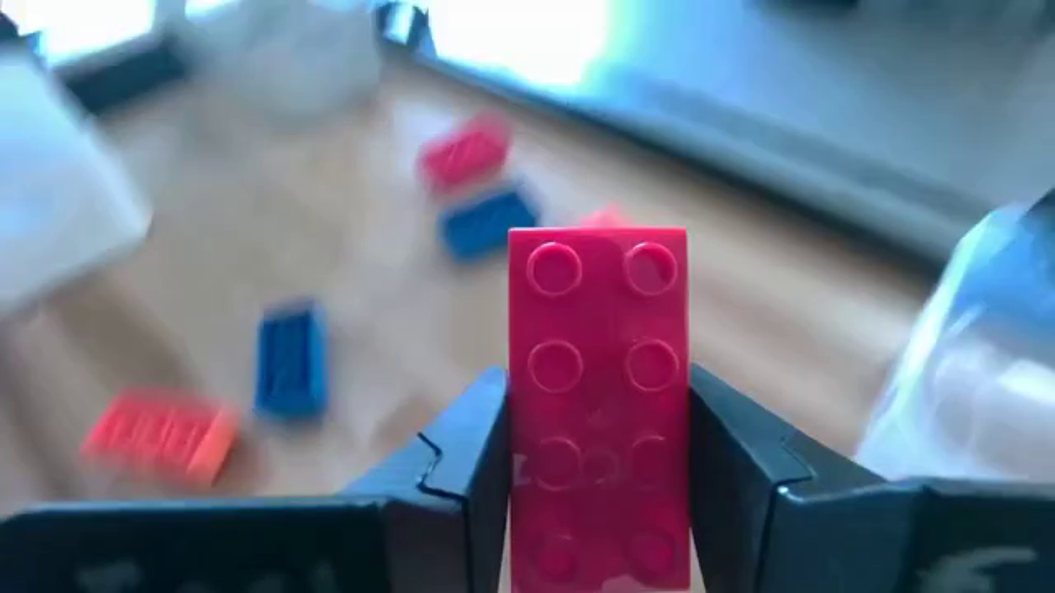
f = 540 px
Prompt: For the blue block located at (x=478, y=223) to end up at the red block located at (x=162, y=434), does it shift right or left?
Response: left

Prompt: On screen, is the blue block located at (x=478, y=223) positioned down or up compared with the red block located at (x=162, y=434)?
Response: up

